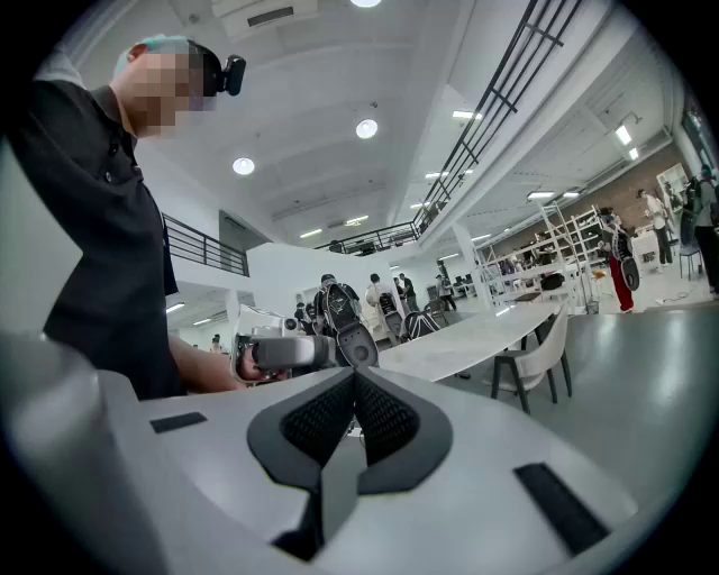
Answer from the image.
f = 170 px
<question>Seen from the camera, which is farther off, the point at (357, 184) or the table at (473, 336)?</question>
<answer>the point at (357, 184)</answer>
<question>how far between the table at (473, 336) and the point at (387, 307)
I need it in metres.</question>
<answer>2.256 m</answer>
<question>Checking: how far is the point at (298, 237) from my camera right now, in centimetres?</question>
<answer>878.7 cm</answer>
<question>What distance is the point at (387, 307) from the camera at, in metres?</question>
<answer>3.116 m</answer>
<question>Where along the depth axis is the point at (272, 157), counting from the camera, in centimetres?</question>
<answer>409.3 cm</answer>
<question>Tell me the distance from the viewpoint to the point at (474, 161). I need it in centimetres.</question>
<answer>245.4 cm</answer>
